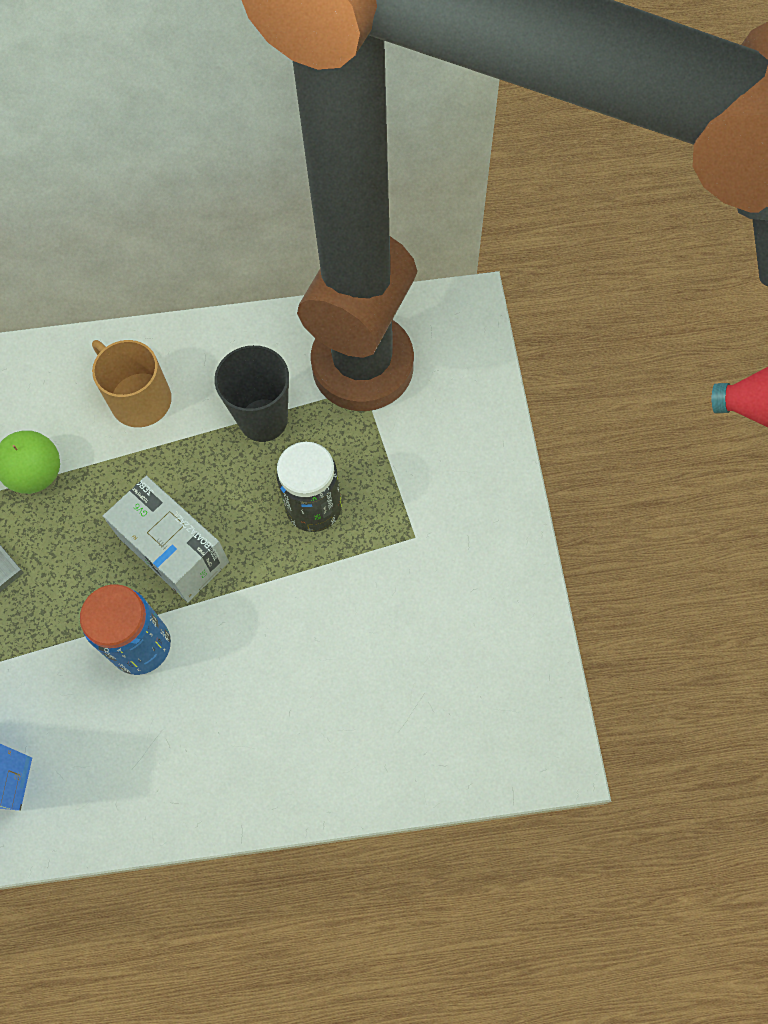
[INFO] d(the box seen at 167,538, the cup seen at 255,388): 24.1 cm
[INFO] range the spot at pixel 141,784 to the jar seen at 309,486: 38.5 cm
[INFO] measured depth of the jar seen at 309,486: 113.6 cm
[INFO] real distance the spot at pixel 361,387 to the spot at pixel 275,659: 35.8 cm
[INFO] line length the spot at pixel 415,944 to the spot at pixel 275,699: 92.5 cm
